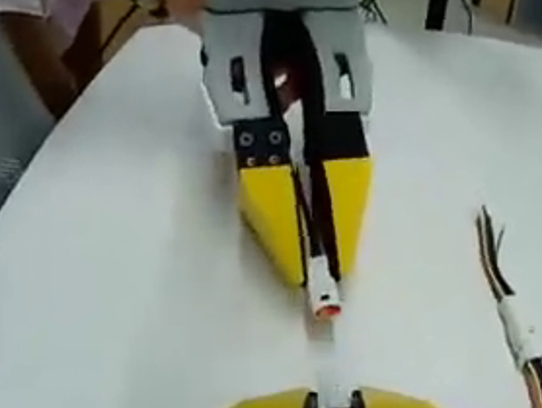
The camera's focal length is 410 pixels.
- Tell me how much more distant the surface at (45,338) is than the surface at (301,407).
1: 3.8 cm
2: 5.7 cm
3: 2.5 cm
4: 8.6 cm
- 2: 5.7 cm
- Camera-to-surface at (519,334) range?
1: 14.9 cm
2: 7.0 cm
3: 31.9 cm
- 1: 14.9 cm
- camera to the surface at (502,352) distance pls
1: 15.0 cm
2: 24.1 cm
- 1: 15.0 cm
